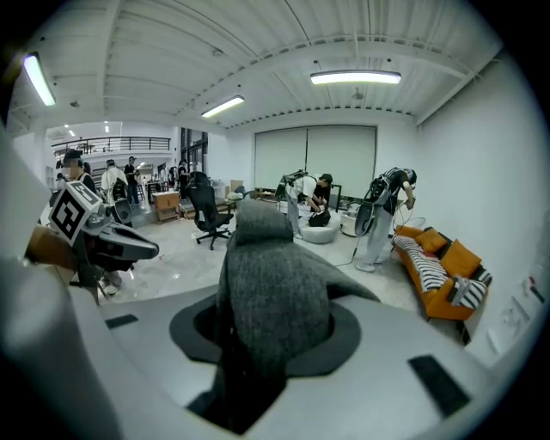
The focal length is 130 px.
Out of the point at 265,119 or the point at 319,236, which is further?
the point at 265,119

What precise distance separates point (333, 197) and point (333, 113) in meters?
1.921

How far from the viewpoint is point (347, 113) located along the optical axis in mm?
2106

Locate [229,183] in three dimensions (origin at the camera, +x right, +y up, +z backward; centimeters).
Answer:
(-138.7, 123.8, -421.3)

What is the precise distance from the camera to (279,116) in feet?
9.251

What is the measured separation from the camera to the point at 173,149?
579.3cm

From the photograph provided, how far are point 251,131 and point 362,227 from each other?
3.678 metres

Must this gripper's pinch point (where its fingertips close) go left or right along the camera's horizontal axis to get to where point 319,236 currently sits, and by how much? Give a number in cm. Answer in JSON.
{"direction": "right", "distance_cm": 78.5}

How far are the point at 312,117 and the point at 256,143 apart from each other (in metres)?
1.719

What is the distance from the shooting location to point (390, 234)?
2.228 metres

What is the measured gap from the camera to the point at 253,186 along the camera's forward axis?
3.884 metres

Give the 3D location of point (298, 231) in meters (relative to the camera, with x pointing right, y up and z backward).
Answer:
(0.509, -0.213, -2.363)

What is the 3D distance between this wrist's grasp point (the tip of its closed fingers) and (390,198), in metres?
1.685

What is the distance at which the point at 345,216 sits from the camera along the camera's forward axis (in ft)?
7.840

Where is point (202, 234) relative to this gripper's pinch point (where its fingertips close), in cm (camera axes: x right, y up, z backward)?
(-125.1, -20.7, -212.4)

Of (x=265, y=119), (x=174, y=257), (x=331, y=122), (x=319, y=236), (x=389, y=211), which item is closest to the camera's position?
(x=389, y=211)

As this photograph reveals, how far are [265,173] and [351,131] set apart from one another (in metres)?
2.437

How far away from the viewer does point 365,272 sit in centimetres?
136.4

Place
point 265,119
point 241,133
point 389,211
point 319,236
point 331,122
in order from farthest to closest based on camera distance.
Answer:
point 241,133, point 265,119, point 331,122, point 319,236, point 389,211

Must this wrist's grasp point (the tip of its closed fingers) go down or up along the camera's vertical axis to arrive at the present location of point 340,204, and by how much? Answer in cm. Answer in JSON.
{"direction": "up", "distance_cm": 41.5}

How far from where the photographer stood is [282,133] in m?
3.083

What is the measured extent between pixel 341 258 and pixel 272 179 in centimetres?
269.5

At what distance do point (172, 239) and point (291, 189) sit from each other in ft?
7.293

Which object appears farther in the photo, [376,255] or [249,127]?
[249,127]

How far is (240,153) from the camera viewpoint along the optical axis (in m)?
3.709

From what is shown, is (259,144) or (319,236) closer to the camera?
(319,236)

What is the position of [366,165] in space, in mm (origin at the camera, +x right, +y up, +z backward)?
(2125, 1216, -2398)
